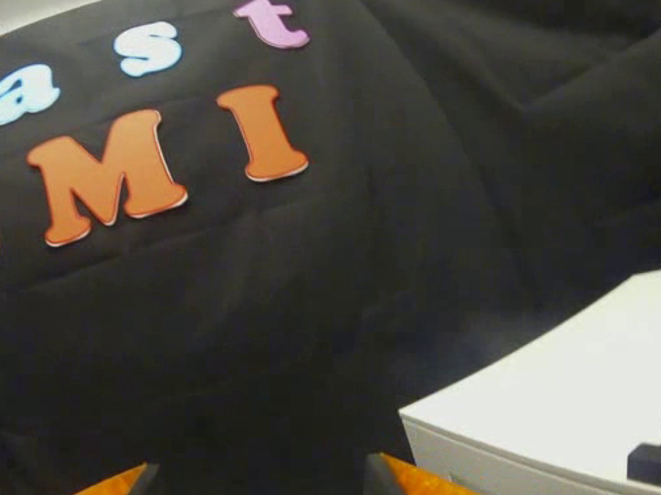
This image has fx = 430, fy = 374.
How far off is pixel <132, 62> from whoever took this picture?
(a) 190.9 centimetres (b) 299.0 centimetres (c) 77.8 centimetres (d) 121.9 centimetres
c
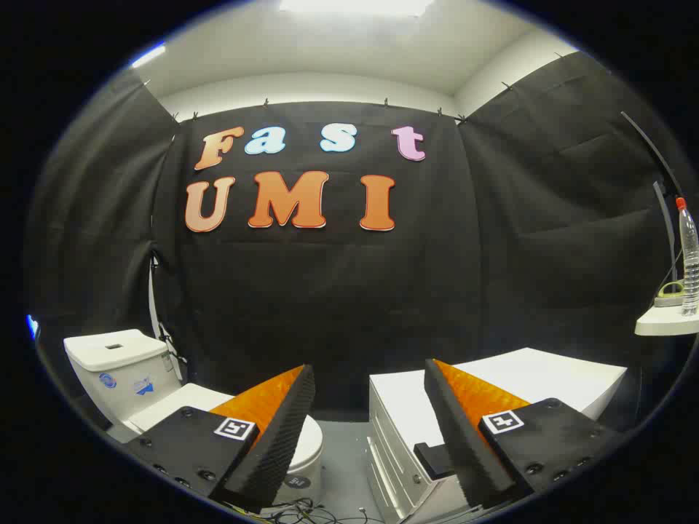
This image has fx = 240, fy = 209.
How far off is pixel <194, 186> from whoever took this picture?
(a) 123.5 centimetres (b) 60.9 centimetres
a
